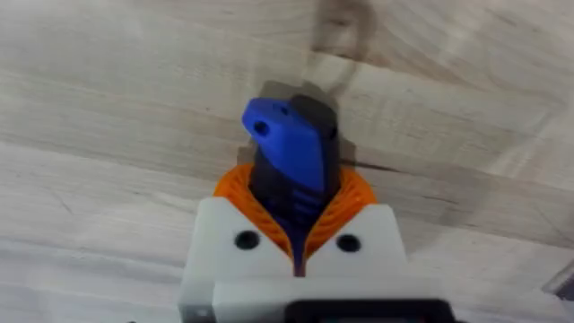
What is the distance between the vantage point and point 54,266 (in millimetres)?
249

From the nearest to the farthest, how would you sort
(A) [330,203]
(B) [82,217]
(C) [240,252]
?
(C) [240,252], (A) [330,203], (B) [82,217]

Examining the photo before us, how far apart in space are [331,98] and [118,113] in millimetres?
117

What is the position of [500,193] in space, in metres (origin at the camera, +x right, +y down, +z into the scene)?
(0.129, 0.023, 0.203)

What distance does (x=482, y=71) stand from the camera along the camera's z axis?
0.537 ft

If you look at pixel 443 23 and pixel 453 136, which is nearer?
pixel 443 23

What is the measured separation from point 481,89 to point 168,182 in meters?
0.19

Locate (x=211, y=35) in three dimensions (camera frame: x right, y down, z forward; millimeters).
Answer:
(-38, -59, 158)

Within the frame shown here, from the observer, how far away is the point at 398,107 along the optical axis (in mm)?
175

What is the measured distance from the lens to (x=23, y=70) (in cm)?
17.0

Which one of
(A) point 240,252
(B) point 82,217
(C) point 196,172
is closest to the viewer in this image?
(A) point 240,252

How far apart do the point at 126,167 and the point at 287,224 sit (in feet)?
0.35

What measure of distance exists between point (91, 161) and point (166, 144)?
0.05m

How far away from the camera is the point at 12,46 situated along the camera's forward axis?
0.535 feet

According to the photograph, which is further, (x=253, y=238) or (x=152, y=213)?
(x=152, y=213)

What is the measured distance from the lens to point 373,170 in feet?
0.64

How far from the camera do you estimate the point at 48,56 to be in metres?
0.17

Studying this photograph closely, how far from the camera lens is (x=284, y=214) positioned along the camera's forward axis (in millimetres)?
168

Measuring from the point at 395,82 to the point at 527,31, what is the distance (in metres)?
0.06

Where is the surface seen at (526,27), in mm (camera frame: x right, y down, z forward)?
(109, -60, 152)

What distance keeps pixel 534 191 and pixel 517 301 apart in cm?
11.0

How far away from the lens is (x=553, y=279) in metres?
0.24

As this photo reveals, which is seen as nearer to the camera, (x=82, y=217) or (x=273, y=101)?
(x=273, y=101)
